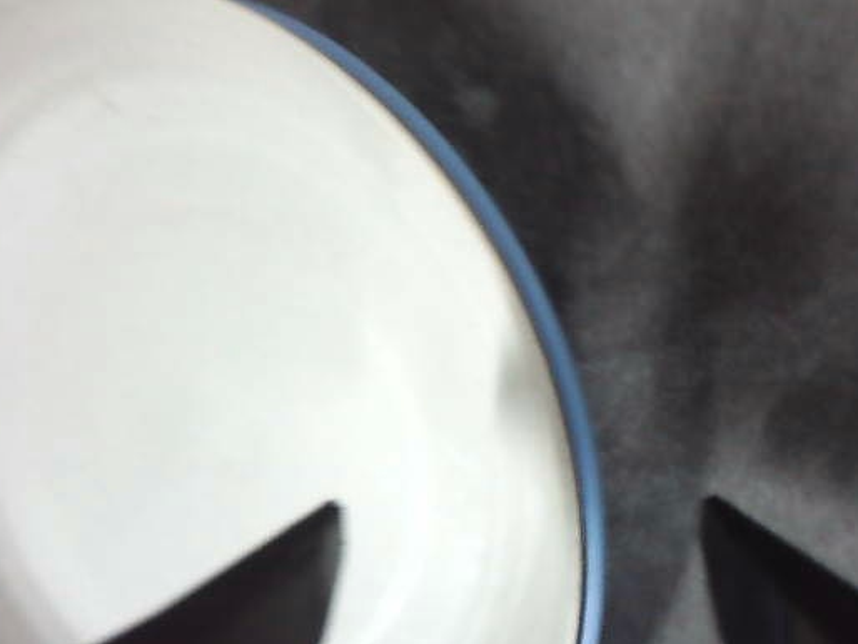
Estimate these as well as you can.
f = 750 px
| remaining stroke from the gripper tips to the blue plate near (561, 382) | 0.6 inches |
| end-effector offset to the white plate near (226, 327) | left 2.7 inches, up 0.5 inches, forward 2.2 inches |
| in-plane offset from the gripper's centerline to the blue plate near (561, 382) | right 0.2 inches, up 0.7 inches |
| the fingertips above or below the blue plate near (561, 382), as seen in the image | below |
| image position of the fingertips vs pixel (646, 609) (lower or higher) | higher |
